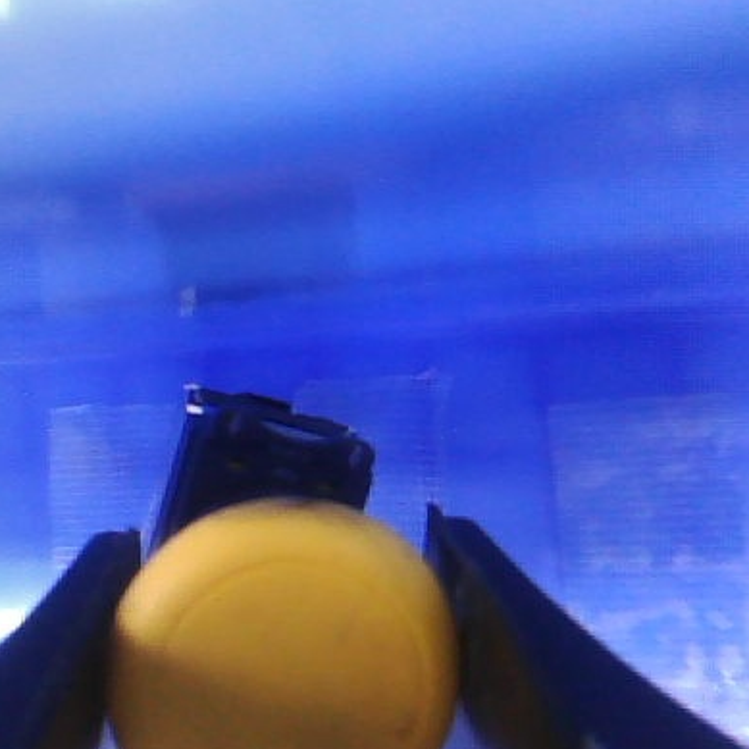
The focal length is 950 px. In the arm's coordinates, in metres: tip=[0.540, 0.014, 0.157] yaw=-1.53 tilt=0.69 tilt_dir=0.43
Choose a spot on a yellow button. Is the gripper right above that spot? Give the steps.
Yellow button: pixel (285, 657)
Going straight down, the gripper lands at: (289, 600)
Offset right in the picture ≈ 0.007 m
Offset up in the picture ≈ -0.005 m
Picture right, in the arm's axes = (cos(yaw), sin(yaw)) = (cos(-1.53), sin(-1.53)) = (0.041, -0.999)
Picture up, in the arm's axes = (-sin(yaw), cos(yaw)) = (0.999, 0.041)
Move = offset right * picture right + offset up * picture up = 0.007 * (0.041, -0.999) + (-0.005) * (0.999, 0.041) = (-0.005, -0.007) m
Target = tip + move = (0.540, 0.014) + (-0.005, -0.007) = (0.535, 0.007) m
Length of the move = sqrt((-0.005)^2 + (-0.007)^2) = 0.009 m
Lined up (within 0.02 m)? 0.009 < 0.02, so yes
